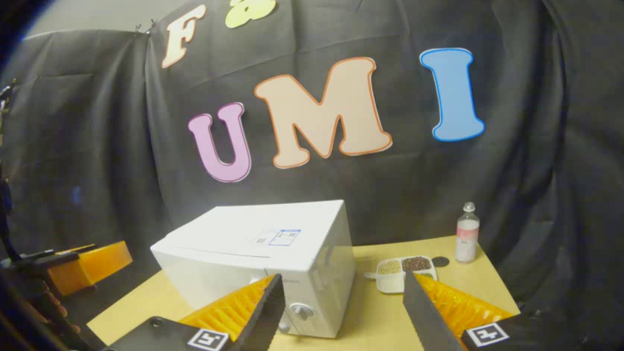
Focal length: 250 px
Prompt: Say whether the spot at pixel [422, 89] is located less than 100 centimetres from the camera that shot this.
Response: Yes

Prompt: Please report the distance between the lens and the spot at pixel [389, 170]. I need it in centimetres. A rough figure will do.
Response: 66 centimetres

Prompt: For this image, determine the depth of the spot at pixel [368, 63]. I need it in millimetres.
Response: 573 millimetres

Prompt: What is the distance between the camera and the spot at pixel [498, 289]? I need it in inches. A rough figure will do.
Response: 15 inches

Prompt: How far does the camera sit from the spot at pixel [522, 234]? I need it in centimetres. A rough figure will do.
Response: 58 centimetres

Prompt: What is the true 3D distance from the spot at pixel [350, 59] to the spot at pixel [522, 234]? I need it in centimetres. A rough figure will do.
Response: 88 centimetres

